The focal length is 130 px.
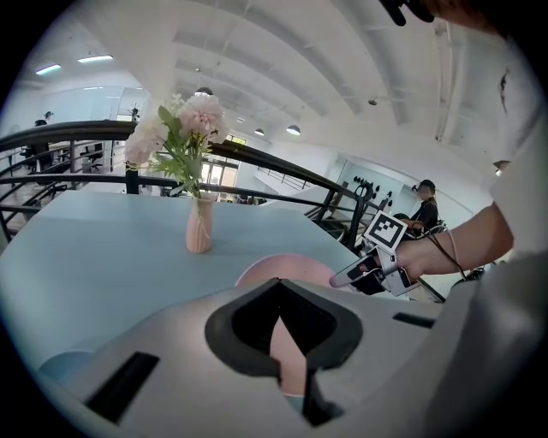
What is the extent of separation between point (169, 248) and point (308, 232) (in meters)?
0.535

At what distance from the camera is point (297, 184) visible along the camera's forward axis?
222.83 inches

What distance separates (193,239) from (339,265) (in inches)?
18.24

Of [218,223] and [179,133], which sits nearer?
[179,133]

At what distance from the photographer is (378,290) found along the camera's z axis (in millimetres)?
219

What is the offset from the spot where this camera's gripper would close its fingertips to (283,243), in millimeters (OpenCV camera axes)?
(18, 42, 328)

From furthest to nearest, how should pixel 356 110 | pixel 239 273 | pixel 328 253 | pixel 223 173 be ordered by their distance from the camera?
1. pixel 223 173
2. pixel 356 110
3. pixel 328 253
4. pixel 239 273

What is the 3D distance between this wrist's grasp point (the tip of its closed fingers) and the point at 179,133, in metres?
0.214

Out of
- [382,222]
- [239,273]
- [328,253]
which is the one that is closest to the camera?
[382,222]

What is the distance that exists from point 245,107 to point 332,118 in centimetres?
365.0

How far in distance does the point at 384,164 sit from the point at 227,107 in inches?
244.78

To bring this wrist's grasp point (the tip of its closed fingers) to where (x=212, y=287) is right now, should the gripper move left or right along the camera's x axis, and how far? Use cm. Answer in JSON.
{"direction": "left", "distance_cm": 12.7}

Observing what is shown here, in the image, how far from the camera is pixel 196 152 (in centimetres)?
17.0

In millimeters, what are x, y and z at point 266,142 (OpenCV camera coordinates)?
(-529, -4014, 6492)

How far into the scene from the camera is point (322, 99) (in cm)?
338.3

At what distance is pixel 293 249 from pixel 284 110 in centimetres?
622.9

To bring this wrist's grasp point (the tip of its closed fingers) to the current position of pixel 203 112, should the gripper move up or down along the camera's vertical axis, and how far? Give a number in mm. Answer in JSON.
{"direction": "up", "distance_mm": 196}

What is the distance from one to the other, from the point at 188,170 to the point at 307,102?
214.11 inches

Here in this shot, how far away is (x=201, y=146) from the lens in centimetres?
16.8

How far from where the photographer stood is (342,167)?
17.333 feet

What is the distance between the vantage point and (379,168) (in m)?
4.050

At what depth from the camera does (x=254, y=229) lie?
452 millimetres

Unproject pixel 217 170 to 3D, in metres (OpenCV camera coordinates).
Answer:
(-3.268, -2.525, 6.647)

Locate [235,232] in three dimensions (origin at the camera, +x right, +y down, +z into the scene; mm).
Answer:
(-130, 52, 393)

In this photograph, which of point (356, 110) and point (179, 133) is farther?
point (356, 110)

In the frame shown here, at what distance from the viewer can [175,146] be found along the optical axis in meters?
0.139
